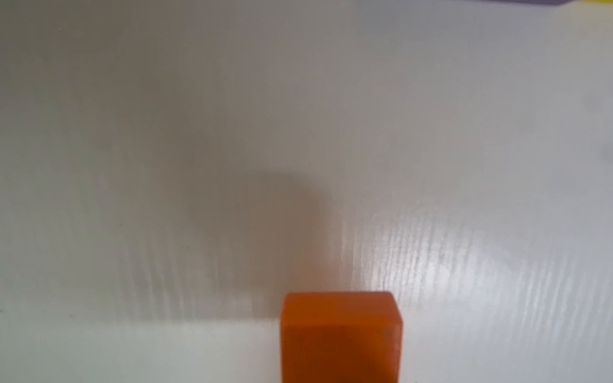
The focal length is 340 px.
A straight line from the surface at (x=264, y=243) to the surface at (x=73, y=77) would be 3 inches long.
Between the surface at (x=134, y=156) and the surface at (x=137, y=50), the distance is 1 inch.
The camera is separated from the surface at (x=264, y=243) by 4 inches.
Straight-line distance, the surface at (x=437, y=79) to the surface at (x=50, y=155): 4 inches.
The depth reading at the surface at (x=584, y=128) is 4 inches.
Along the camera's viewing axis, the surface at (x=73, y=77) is 4 inches out.
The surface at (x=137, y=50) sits 4 inches from the camera.
